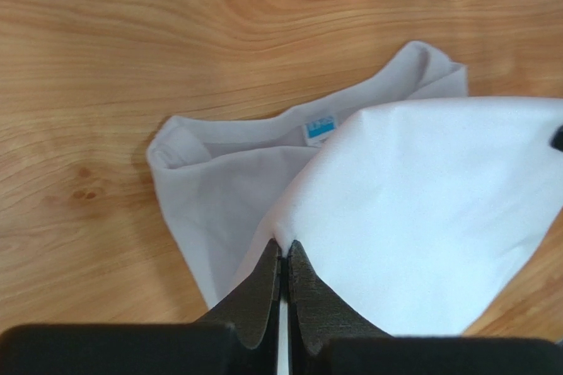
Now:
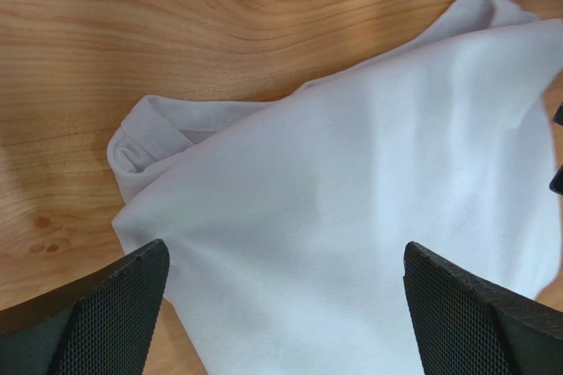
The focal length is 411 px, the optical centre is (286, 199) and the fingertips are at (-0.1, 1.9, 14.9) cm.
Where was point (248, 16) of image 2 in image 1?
[244, 22]
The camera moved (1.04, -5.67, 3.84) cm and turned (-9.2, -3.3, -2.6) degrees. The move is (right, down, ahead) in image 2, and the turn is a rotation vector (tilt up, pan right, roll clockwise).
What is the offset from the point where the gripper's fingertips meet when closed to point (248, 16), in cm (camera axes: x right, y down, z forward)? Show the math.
Match in image 1: (244, 22)
Lens distortion: small
With the camera's turn undone = (244, 22) rotated by (9.2, 3.3, 2.6) degrees = (276, -63)
Shift in y = -63 - 16 = -79 px
Pixels from centre = -63 - 199 = -262 px
Depth = (focal length × move down - pixels from centre × move ahead) / shift = (411 × (-5.67) - (-262) × 3.84) / (-79) = (-2330.37 - (-1006.08)) / (-79) = -1324.29 / (-79) = 16.8 cm
Right of the camera = (x - centre x) × depth / focal length = (248 - 286) × 16.8 / 411 = -1.6 cm
Down from the camera = (y - centre y) × depth / focal length = (16 - 199) × 16.8 / 411 = -7.5 cm
Offset = (right, down, depth) - fingertips = (-1.6, -7.5, 16.8) - (-0.1, 1.9, 14.9) = (-1.5, -9.4, 1.9) cm
Is that point where the fingertips would close? no
